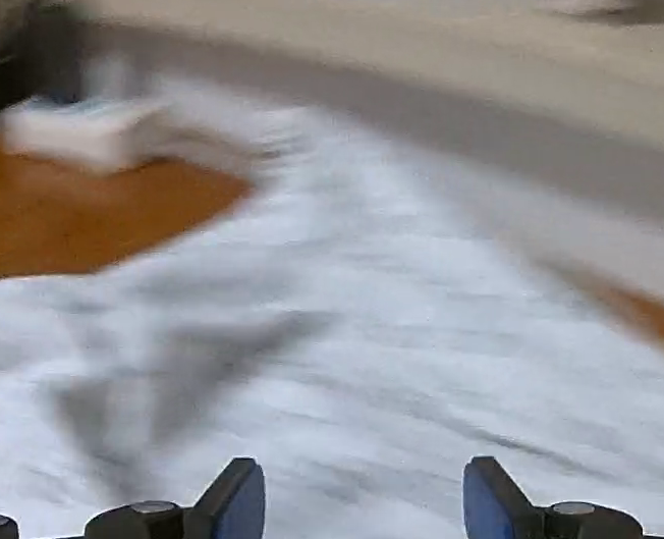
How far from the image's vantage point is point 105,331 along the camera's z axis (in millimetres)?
301

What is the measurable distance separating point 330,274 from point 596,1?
16.6 centimetres

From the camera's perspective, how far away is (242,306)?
0.314 metres

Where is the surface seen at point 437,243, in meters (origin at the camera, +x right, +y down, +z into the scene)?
(0.046, -0.012, 0.336)

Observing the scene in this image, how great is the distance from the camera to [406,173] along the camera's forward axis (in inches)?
15.39

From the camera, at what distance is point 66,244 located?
38.0 cm

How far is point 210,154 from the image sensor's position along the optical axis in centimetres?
46.0

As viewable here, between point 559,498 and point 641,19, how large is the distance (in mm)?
210

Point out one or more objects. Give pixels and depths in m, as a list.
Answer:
- garment (347, 325): 0.297 m

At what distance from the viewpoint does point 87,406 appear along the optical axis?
26.5 cm

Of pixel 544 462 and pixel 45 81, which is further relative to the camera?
pixel 45 81

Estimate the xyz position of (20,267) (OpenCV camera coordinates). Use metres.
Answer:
(-0.155, -0.001, 0.364)

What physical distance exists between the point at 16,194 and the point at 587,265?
1.061 ft

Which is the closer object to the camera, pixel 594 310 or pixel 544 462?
pixel 544 462

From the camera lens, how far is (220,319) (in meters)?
0.305

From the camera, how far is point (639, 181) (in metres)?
0.317

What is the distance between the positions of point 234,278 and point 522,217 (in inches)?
5.49

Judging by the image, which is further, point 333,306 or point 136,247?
point 136,247
